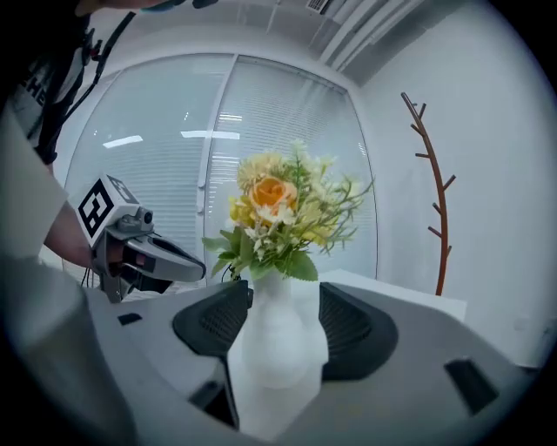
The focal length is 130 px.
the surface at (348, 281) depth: 516 mm
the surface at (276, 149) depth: 650 mm
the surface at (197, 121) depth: 520 mm
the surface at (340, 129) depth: 837 mm
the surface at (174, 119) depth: 479 mm
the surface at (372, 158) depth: 900 mm
